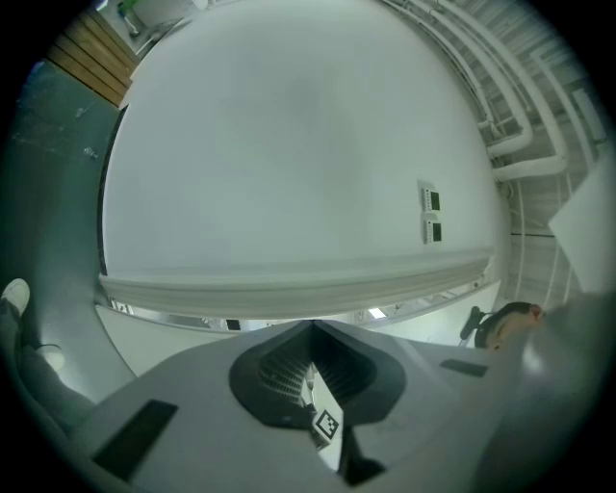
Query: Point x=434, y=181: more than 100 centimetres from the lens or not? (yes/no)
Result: no
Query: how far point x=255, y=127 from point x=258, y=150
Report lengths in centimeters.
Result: A straight line from point x=255, y=127 to point x=258, y=150 would be 8.8 centimetres long.
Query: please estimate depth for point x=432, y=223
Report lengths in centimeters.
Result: Relative to the camera, point x=432, y=223 sits at a depth of 43.2 centimetres.
